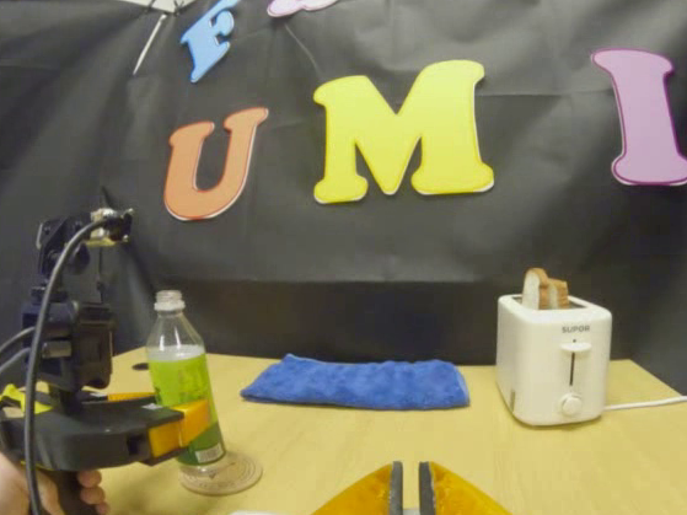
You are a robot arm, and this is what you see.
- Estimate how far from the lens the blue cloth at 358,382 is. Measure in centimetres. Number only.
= 60.3
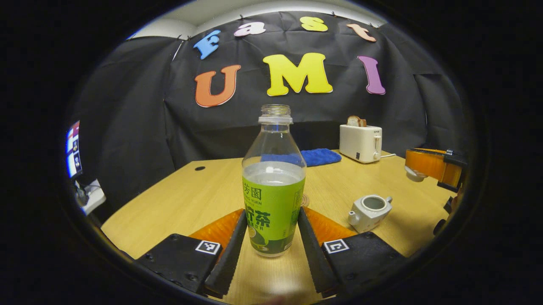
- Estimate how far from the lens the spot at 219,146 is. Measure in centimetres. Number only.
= 68.6
